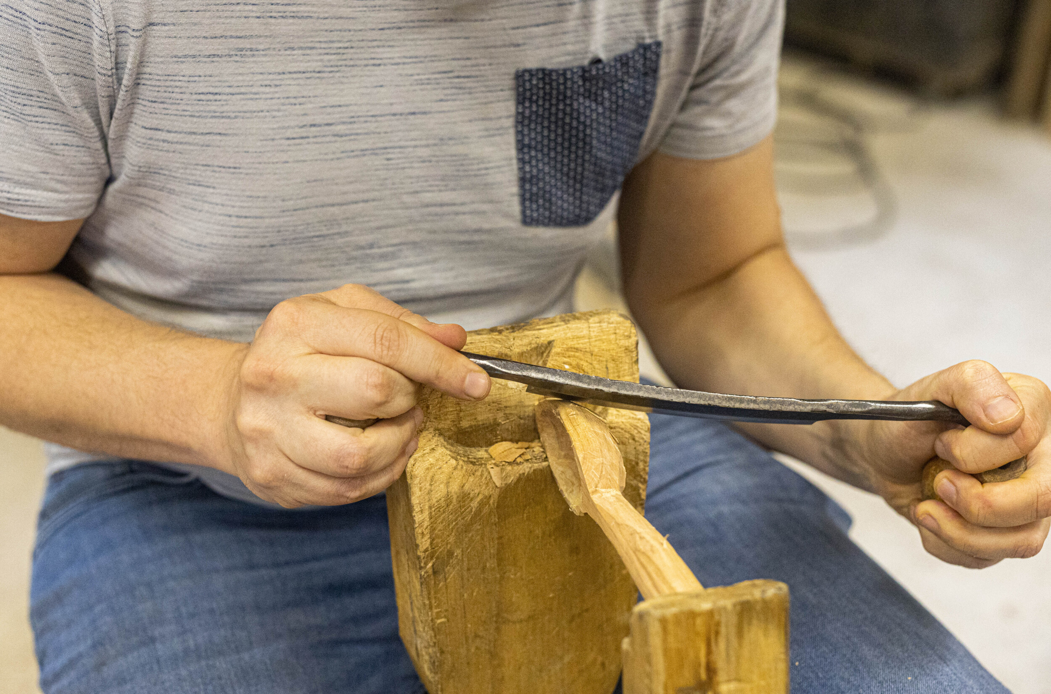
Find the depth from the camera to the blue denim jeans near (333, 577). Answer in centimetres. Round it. 69cm.
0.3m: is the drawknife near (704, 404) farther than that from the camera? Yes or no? Yes.
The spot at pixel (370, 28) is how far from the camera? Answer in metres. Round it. 0.63m.
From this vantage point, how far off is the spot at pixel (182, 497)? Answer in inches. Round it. 28in.
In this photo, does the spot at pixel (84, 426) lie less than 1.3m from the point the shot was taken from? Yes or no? Yes.
